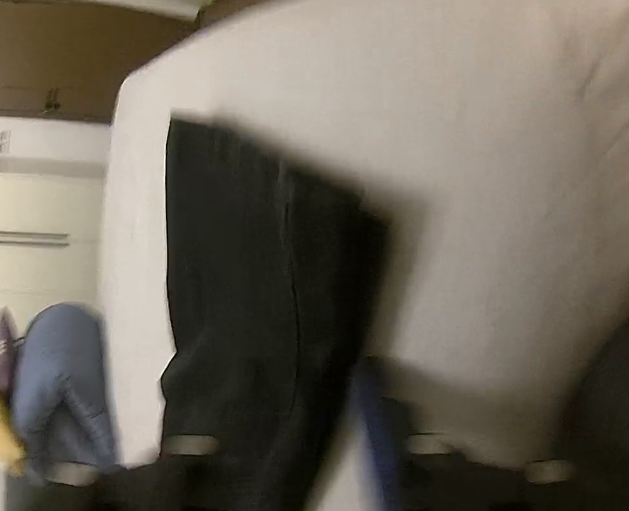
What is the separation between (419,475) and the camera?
0.069m

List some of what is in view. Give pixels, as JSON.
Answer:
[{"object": "pants", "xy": [269, 303]}, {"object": "white pillow", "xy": [545, 142]}]

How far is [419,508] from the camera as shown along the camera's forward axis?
0.059 metres

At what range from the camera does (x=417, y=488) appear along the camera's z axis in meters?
0.064

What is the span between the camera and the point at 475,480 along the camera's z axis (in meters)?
0.064
